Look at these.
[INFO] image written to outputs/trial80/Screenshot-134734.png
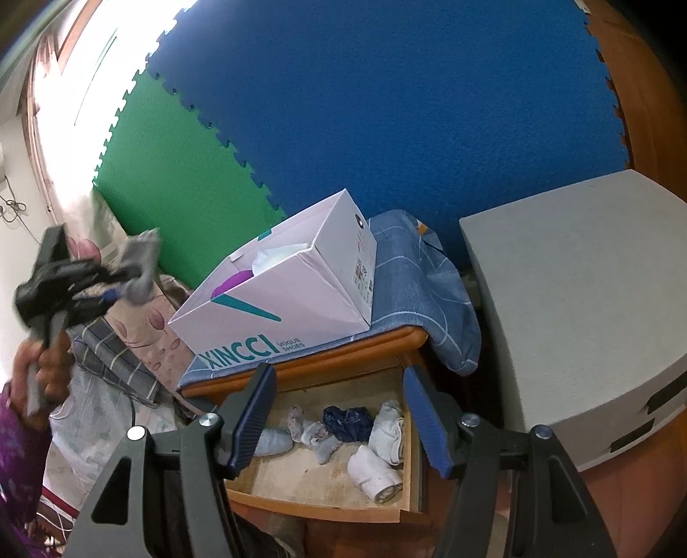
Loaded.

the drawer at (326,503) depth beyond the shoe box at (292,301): 6.7 centimetres.
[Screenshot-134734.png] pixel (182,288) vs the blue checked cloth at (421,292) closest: The blue checked cloth at (421,292).
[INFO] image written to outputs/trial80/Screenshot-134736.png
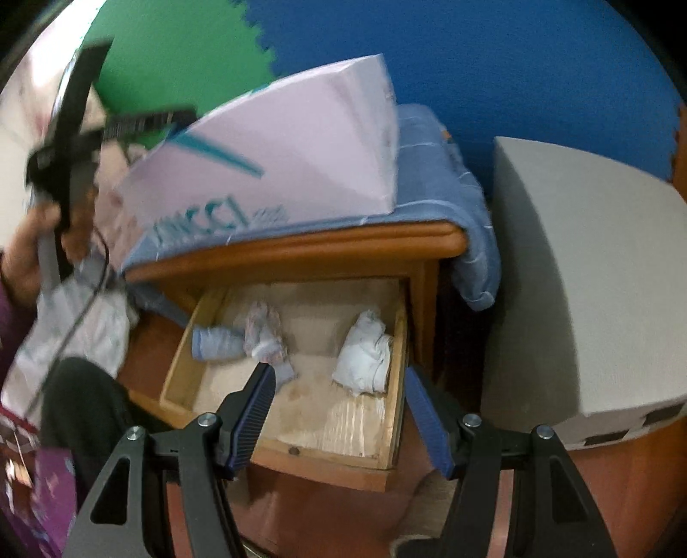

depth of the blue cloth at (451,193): 19.3 centimetres.
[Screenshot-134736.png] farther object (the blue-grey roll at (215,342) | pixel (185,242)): The blue-grey roll at (215,342).
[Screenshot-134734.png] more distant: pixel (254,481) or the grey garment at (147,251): Pixel (254,481).
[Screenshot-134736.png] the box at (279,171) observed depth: 17.2 centimetres.
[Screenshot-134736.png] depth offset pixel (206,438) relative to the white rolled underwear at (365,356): -25.7 centimetres.
